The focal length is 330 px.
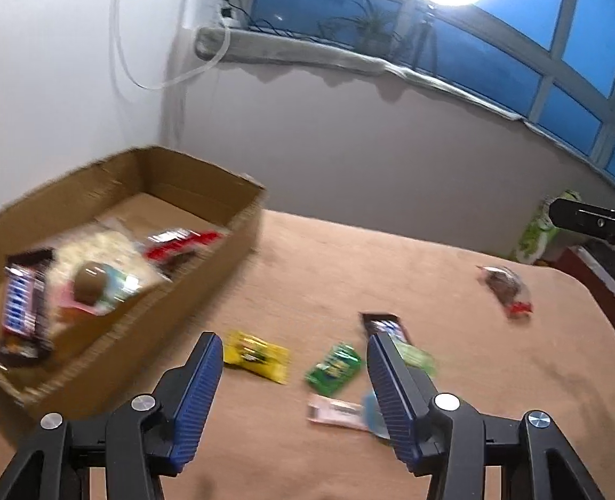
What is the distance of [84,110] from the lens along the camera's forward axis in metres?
0.331

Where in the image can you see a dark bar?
(382,323)

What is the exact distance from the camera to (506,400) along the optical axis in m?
0.234

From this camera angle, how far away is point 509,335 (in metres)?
0.306

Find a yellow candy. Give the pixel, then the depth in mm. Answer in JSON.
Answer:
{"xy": [256, 355], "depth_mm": 218}

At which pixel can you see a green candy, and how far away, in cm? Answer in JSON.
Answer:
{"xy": [335, 368], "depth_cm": 22.7}

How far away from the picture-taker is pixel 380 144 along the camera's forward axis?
29.58 inches

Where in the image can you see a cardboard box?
(243,241)

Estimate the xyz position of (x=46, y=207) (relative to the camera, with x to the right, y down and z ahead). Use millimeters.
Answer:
(-234, -40, 225)

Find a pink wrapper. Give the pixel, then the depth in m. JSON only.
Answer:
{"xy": [335, 412], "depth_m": 0.199}

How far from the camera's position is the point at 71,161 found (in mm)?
335

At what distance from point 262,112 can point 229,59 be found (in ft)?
0.482

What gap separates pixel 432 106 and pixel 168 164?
639 millimetres

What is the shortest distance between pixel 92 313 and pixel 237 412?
0.365 ft

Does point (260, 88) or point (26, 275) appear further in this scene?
point (260, 88)

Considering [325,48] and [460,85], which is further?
[460,85]

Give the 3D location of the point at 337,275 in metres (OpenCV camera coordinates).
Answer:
(0.030, 0.025, 0.319)

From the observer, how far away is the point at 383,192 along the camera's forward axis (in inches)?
32.58

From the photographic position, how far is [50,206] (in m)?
0.230

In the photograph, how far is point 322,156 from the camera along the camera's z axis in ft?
2.516

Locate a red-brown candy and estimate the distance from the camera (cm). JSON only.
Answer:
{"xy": [506, 286], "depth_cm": 34.5}

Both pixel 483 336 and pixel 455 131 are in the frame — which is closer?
pixel 483 336

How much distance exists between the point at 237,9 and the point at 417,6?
2.695ft
